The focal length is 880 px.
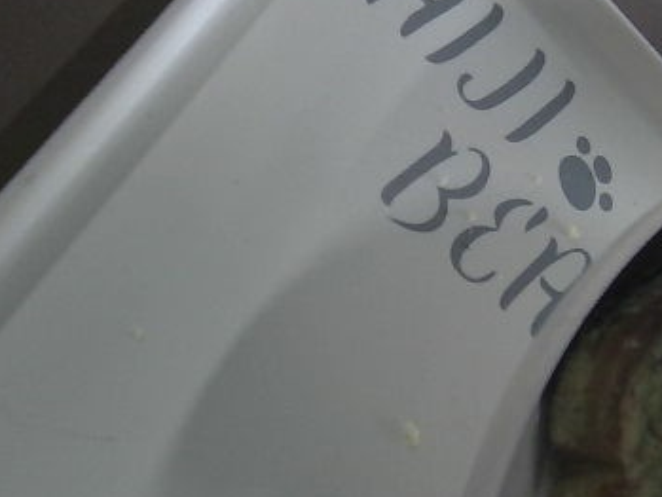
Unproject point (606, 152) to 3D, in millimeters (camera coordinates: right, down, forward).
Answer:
(75, -26, 235)

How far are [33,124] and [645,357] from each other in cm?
12.0

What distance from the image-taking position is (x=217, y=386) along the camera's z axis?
0.178 m

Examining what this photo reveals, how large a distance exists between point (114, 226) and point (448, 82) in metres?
0.090

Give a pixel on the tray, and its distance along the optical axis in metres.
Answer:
(148, 374), 0.172 metres

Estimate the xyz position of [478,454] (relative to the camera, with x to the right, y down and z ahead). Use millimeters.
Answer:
(32, 44, 191)

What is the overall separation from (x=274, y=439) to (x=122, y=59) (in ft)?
0.267

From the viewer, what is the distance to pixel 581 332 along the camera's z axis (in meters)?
0.166

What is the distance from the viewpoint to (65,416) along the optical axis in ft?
0.538

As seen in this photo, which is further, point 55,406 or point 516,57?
point 516,57

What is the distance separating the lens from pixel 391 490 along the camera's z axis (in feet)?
0.633

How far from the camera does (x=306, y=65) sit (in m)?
0.196

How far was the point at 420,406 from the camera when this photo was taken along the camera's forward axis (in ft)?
0.653

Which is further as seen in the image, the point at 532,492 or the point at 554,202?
the point at 554,202

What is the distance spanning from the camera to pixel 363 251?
197 mm

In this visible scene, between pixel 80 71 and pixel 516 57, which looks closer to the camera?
pixel 80 71

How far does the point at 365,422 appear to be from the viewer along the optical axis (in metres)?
0.192
